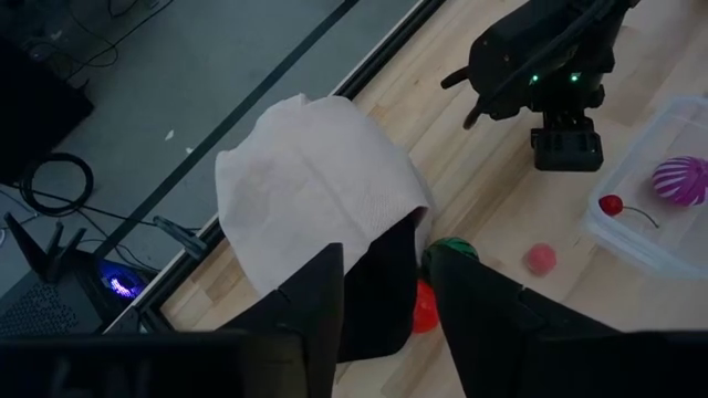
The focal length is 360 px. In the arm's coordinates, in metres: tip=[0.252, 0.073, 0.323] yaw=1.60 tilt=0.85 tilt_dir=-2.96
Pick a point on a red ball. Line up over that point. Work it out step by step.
Red ball: pixel (542, 260)
Spot straight below the gripper: (418, 356)
Error right in the image ≈ 0.146 m
Error up in the image ≈ 0.092 m
Image right, in the arm's axes = (cos(yaw), sin(yaw)) = (cos(1.60), sin(1.60)) = (-0.029, 1.000)
Image up, in the arm's axes = (-sin(yaw), cos(yaw)) = (-1.000, -0.029)
Move = error right × image right + error up × image up = 0.146 × (-0.029, 1.000) + 0.092 × (-1.000, -0.029) = (-0.096, 0.143) m
Target = tip + move = (0.252, 0.073) + (-0.096, 0.143) = (0.156, 0.216) m
Length of the move = √((-0.096)² + 0.143²) = 0.172 m
Lined up already (within 0.02 m)? 0.172 ≥ 0.02, so no
